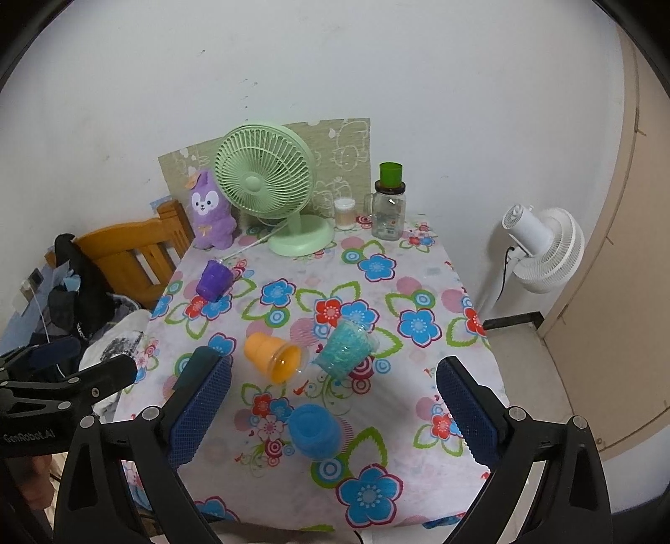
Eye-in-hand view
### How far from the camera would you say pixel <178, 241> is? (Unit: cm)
approx. 70.6 centimetres

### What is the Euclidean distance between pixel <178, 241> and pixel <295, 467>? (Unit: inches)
approx. 28.4 inches

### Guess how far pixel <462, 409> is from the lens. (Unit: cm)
approx. 8.1 centimetres

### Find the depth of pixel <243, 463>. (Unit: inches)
approx. 11.4 inches

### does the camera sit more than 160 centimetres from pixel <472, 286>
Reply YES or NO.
NO

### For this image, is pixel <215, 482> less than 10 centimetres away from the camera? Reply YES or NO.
NO

